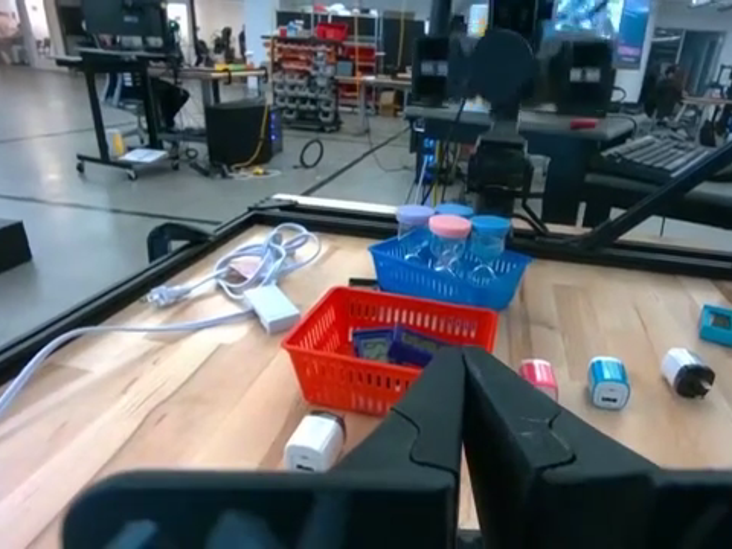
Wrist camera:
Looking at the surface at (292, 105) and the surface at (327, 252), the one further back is the surface at (292, 105).
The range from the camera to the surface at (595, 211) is thirty-eight inches.
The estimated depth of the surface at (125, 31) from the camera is one hundred forty-six inches.
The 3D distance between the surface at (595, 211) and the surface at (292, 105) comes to one hundred ninety-two inches.
